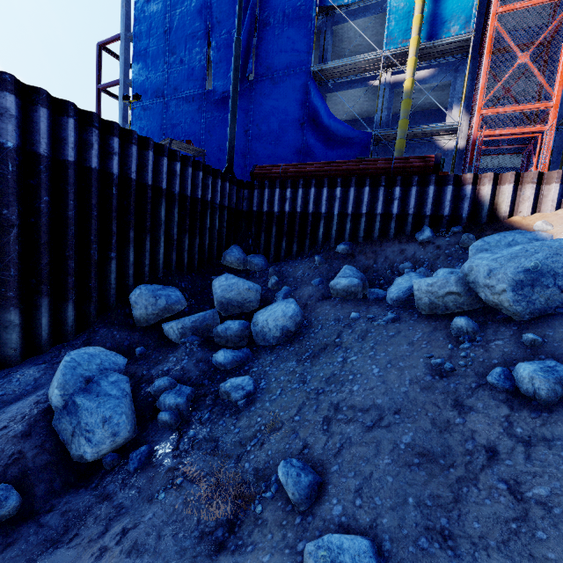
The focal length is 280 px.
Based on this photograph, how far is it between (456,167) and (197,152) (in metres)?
13.4

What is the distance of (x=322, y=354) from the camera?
553 centimetres

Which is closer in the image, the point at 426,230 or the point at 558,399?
the point at 558,399

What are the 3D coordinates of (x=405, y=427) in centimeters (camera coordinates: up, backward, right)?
(-171, -328, 145)

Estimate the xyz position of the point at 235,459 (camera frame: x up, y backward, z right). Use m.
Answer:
(-2.50, -3.94, -0.65)

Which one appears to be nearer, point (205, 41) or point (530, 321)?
point (530, 321)

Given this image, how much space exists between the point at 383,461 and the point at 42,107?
27.4 ft

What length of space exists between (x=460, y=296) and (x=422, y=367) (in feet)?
5.69

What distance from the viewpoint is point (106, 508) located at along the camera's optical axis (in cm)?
377

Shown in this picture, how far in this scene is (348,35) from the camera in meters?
18.5

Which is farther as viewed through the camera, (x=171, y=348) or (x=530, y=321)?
(x=171, y=348)

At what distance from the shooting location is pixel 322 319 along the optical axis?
6.67 meters

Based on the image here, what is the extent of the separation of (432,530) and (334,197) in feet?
31.4

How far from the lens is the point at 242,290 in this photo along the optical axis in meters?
7.96

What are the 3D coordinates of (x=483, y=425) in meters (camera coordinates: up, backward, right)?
(-1.53, -2.99, 2.14)

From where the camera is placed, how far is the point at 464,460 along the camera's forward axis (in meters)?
2.77

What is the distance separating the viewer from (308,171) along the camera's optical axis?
425 inches

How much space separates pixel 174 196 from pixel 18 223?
4030mm

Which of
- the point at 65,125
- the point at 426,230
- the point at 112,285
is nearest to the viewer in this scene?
the point at 65,125

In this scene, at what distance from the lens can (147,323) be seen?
734cm

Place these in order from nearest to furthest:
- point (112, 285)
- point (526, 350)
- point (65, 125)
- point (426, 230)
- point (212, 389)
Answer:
point (526, 350) → point (212, 389) → point (65, 125) → point (112, 285) → point (426, 230)

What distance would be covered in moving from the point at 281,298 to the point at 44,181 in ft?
19.4

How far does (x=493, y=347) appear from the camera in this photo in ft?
12.7
